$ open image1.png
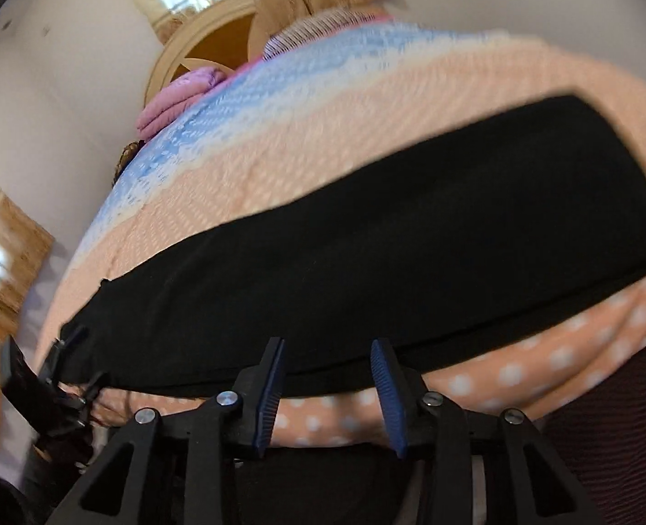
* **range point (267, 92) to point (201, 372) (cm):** 71
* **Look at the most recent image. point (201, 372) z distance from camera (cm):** 18
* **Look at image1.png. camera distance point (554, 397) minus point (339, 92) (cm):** -33
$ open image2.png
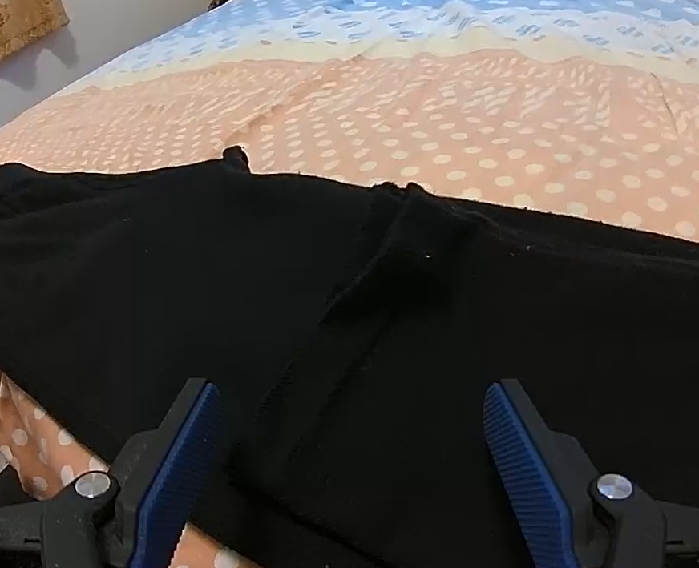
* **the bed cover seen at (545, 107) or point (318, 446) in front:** point (318, 446)
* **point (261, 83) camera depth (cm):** 47
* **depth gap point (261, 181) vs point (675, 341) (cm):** 11
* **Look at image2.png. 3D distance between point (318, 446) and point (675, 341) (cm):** 11
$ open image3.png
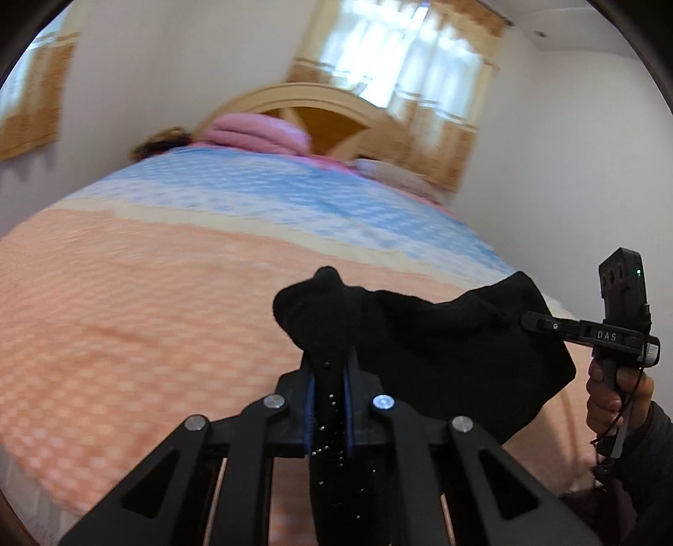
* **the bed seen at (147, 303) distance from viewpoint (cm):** 24
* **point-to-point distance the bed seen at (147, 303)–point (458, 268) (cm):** 66
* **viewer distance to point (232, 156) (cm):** 100
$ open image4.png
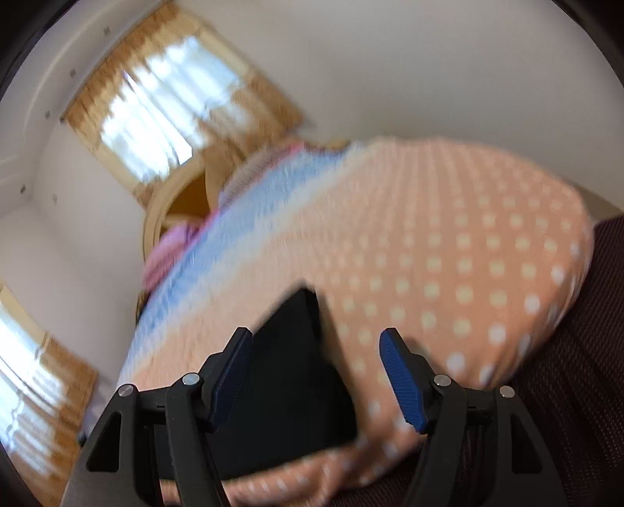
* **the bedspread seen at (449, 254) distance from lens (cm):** 15
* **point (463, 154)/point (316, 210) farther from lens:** point (316, 210)
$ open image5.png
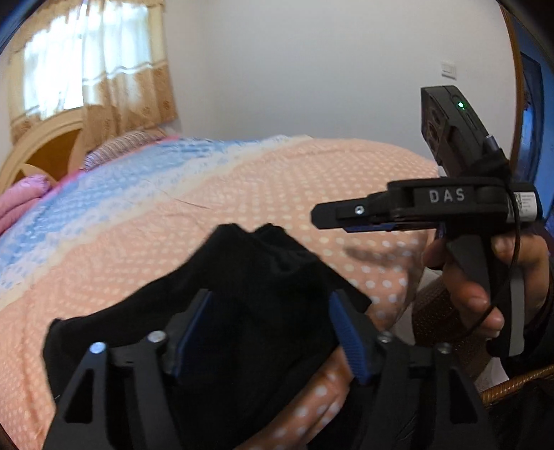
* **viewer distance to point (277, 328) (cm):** 15
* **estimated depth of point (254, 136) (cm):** 182
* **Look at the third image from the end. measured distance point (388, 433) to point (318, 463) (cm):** 4
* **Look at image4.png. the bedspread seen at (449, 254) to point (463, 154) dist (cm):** 14
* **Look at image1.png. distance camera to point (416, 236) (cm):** 15
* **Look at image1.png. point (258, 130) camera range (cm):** 47
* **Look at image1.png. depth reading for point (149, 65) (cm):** 136
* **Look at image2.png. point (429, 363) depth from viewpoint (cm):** 14
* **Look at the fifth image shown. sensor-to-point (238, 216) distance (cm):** 33
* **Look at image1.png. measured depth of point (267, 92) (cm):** 65
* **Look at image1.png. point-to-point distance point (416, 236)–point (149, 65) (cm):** 226
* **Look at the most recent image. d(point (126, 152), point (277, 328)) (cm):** 155
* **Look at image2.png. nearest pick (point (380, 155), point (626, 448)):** point (626, 448)
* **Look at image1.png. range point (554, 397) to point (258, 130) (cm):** 54
